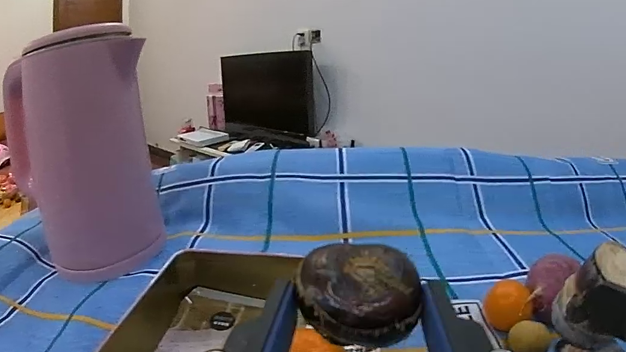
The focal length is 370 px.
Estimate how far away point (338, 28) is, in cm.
169.9
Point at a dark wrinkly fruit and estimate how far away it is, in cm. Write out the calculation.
Location: (358, 295)
Edges: (297, 294), (423, 298)
Apparent size = sqrt((423 - 297)^2 + (298 - 294)^2) = 126 px
Physical size ≈ 3.9 cm
Distance = focal length * physical size / apparent size = 370 * 3.9 / 126 = 11.5 cm
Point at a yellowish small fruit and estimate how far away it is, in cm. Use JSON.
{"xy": [528, 337], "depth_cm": 20.4}
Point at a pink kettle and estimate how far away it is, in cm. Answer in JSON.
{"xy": [83, 153], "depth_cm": 24.9}
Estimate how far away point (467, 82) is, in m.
1.41
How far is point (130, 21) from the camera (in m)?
3.20
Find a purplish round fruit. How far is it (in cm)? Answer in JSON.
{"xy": [549, 274], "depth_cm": 23.3}
